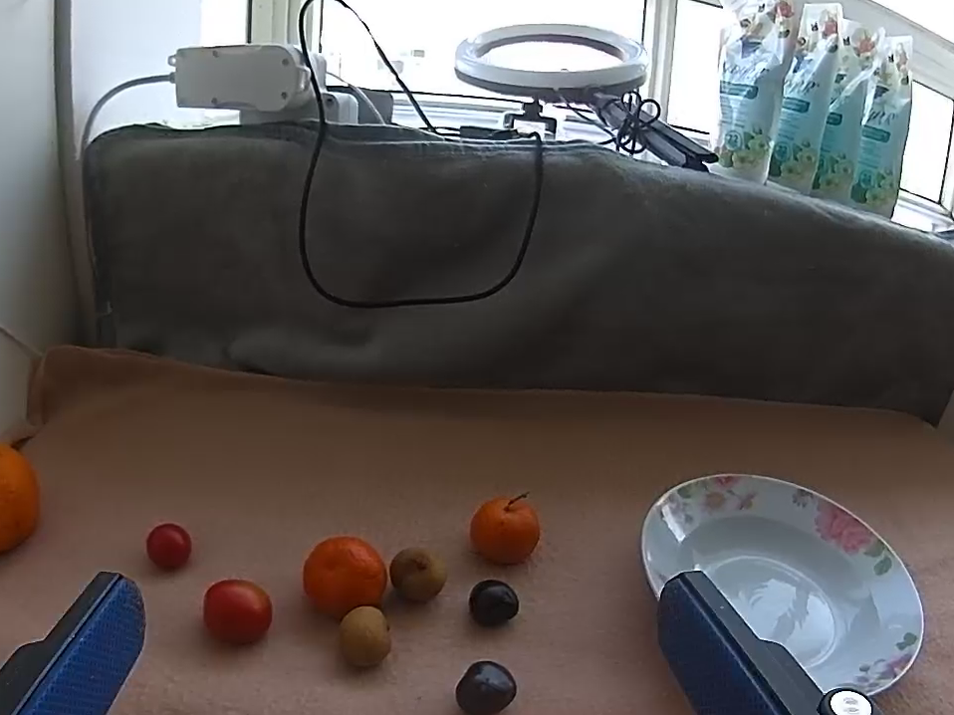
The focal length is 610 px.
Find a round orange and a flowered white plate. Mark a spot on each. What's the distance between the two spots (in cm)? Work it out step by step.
Round orange: at (344, 571), depth ≈ 28.1 cm
Flowered white plate: at (803, 571), depth ≈ 30.2 cm
Difference in the image plane ≈ 27.0 cm
Depth difference = 30.2 - 28.1 = 2.1 cm
Total distance = √(difference in the image plane² + depth difference²) = √(27.0² + 2.1²) = 27.1 cm
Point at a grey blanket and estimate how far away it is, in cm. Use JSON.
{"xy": [659, 278], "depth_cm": 40.6}
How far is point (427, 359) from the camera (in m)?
0.439
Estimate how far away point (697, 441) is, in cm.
42.2
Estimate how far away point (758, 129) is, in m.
0.512
